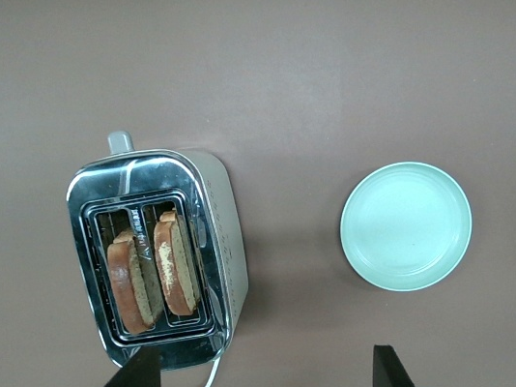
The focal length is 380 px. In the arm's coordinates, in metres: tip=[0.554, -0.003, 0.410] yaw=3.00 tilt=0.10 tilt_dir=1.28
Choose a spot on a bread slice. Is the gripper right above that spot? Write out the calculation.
Bread slice: pixel (138, 312)
Spot straight below the gripper: (288, 203)
Error right in the picture ~ -0.150 m
Error up in the picture ~ -0.076 m
Picture right, in the arm's axes = (cos(yaw), sin(yaw)) = (cos(3.00), sin(3.00)) = (-0.990, 0.141)
Picture up, in the arm's axes = (-sin(yaw), cos(yaw)) = (-0.141, -0.990)
Move = error right * picture right + error up * picture up = -0.150 * (-0.990, 0.141) + (-0.076) * (-0.141, -0.990) = (0.159, 0.054) m
New position = tip + move = (0.554, -0.003) + (0.159, 0.054) = (0.713, 0.051) m
Distance to move = sqrt(0.159**2 + 0.054**2) = 0.168 m
Lined up (within 0.02 m)? 0.168 >= 0.02, so no
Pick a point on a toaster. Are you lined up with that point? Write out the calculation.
Toaster: pixel (121, 192)
Spot straight below the gripper: (288, 203)
Error right in the picture ~ -0.171 m
Error up in the picture ~ 0.044 m
Picture right, in the arm's axes = (cos(yaw), sin(yaw)) = (cos(3.00), sin(3.00)) = (-0.990, 0.141)
Picture up, in the arm's axes = (-sin(yaw), cos(yaw)) = (-0.141, -0.990)
Move = error right * picture right + error up * picture up = -0.171 * (-0.990, 0.141) + 0.044 * (-0.141, -0.990) = (0.163, -0.068) m
New position = tip + move = (0.554, -0.003) + (0.163, -0.068) = (0.717, -0.071) m
Distance to move = sqrt(0.163**2 + (-0.068)**2) = 0.177 m
Lined up (within 0.02 m)? 0.177 >= 0.02, so no
